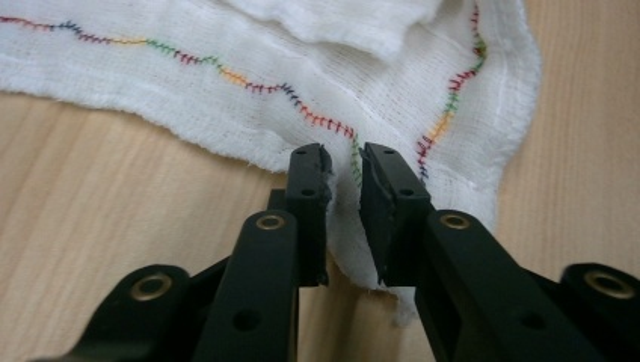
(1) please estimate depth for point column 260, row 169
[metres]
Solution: Approximately 0.111 metres
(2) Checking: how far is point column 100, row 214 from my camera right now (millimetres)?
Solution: Approximately 108 millimetres
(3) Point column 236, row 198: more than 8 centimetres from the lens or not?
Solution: Yes
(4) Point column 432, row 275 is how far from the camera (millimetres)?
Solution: Approximately 74 millimetres
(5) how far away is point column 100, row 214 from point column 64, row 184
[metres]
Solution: Approximately 0.018 metres
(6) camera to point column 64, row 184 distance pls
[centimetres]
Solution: Approximately 11.1 centimetres
